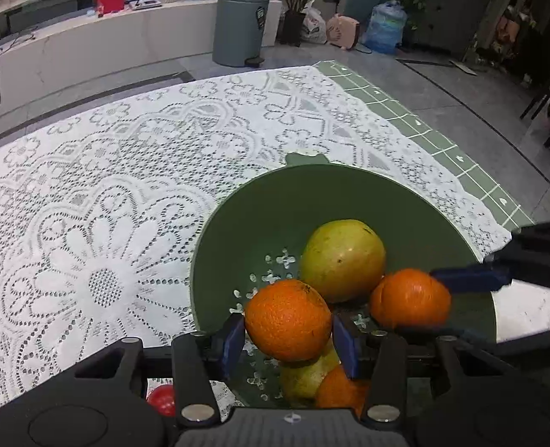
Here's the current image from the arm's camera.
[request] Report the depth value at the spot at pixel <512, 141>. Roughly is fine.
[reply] 5 ft
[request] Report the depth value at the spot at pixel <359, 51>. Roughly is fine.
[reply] 7 ft
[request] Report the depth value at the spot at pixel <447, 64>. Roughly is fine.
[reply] 8 ft
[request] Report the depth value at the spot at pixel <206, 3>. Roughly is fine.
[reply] 4 ft
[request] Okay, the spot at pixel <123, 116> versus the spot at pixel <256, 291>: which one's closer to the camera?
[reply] the spot at pixel <256, 291>
